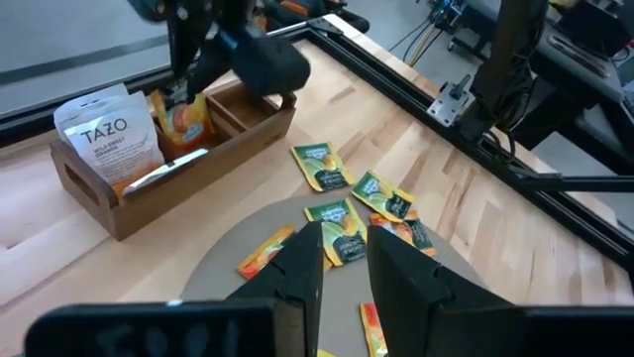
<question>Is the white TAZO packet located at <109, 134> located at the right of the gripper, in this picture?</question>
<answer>nope</answer>
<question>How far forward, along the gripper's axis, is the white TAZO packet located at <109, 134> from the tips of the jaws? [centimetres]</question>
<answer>About 15.8 cm along the axis.</answer>
